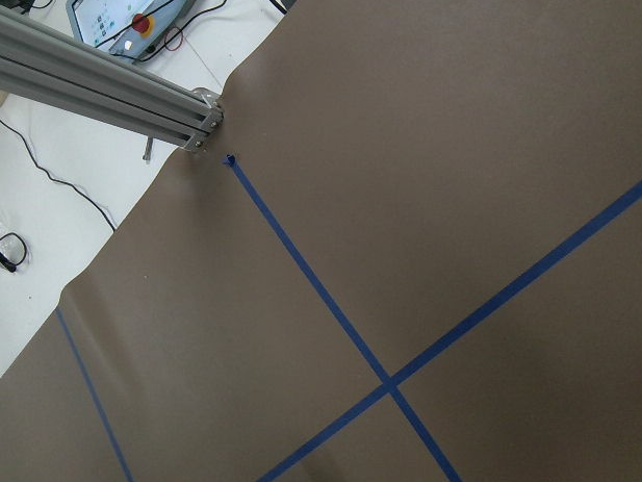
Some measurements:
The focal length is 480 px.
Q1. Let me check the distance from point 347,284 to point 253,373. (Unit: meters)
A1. My estimate is 0.161 metres.

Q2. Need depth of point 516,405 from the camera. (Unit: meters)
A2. Roughly 0.417 metres.

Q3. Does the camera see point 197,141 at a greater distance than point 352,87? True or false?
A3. true

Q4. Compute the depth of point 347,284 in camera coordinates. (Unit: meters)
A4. Roughly 0.506 metres from the viewpoint.

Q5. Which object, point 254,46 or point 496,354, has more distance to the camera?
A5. Point 254,46, by depth.

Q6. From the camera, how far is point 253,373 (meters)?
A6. Somewhere near 0.560 metres.

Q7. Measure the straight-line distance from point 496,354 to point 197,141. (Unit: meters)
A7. It's about 0.424 metres.

